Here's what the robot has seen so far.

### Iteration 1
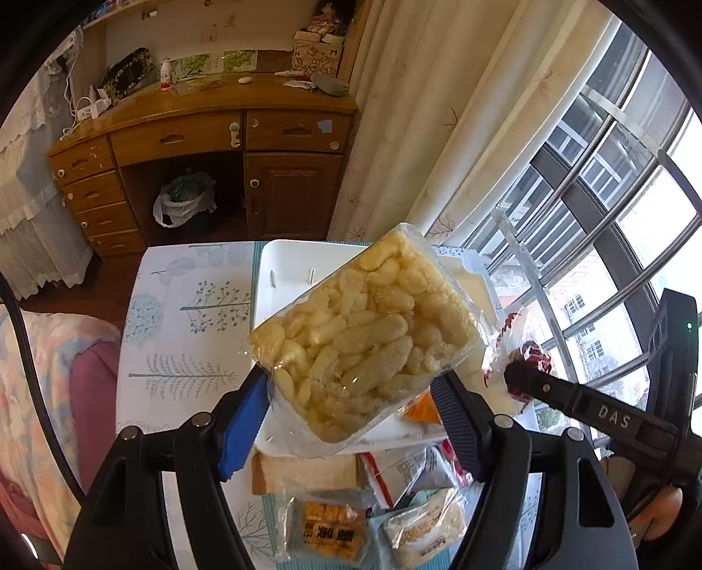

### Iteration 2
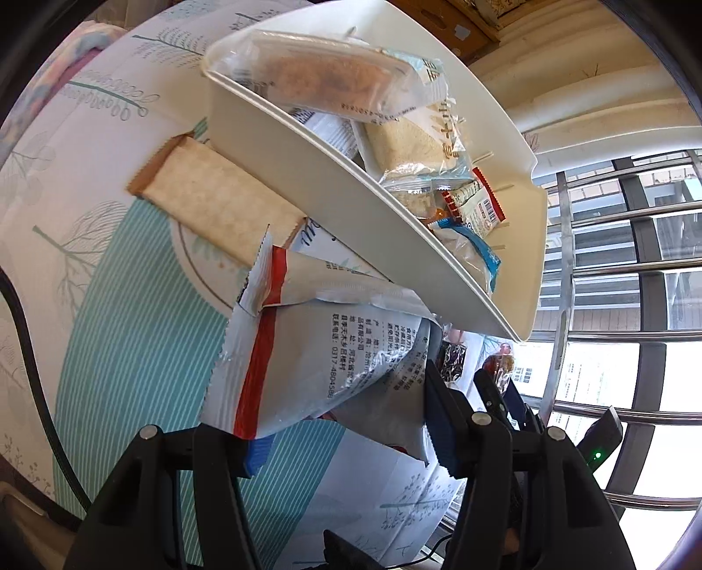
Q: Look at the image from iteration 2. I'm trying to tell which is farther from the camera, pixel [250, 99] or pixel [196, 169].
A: Pixel [196, 169].
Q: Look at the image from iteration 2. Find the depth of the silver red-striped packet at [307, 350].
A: Roughly 3.3in.
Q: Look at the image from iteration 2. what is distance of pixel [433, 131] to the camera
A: Roughly 7.4in.
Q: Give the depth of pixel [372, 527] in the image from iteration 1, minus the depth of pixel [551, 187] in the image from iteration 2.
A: -10.1in.
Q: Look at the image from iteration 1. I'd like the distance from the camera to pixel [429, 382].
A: Roughly 3.8in.
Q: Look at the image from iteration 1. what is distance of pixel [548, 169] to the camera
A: Roughly 15.8in.
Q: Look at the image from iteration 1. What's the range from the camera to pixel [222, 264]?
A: Roughly 15.4in.
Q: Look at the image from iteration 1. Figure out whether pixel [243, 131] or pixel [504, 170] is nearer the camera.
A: Pixel [504, 170].
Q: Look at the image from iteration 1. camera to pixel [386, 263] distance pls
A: Roughly 4.1in.
